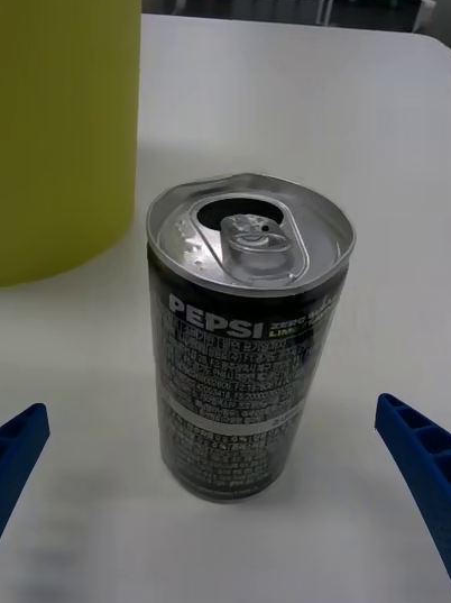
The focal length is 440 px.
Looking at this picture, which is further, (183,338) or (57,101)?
(57,101)

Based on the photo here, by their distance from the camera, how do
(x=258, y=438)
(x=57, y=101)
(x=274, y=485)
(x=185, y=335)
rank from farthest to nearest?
(x=57, y=101) > (x=274, y=485) > (x=258, y=438) > (x=185, y=335)

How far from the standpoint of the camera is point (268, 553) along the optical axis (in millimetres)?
147

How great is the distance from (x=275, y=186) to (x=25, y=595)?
143mm

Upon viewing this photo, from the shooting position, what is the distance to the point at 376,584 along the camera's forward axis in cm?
14.3

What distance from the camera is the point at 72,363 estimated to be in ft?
0.665

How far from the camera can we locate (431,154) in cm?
40.0

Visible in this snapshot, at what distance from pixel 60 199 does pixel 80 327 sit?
0.218 feet

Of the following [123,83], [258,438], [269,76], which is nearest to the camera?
[258,438]

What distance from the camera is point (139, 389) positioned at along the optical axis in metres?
0.194

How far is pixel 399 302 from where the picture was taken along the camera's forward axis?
0.247 meters

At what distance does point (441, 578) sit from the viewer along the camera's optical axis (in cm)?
14.5

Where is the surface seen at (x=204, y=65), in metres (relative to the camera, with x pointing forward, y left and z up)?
(0.574, 0.028, 0.314)

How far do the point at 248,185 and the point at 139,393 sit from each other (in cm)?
10.7

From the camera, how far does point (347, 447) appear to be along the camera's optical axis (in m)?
0.180

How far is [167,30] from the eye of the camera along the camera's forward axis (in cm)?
71.5

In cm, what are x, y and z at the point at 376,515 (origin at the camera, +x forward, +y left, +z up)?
(15.9, -5.3, -7.6)

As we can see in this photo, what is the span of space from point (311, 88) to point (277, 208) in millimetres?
474

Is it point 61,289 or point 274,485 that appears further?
point 61,289

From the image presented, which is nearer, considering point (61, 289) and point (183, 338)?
point (183, 338)

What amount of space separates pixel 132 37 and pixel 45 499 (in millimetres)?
214

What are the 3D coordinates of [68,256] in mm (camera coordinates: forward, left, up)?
(247, 89, 26)

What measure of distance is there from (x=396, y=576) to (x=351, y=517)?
0.021 meters
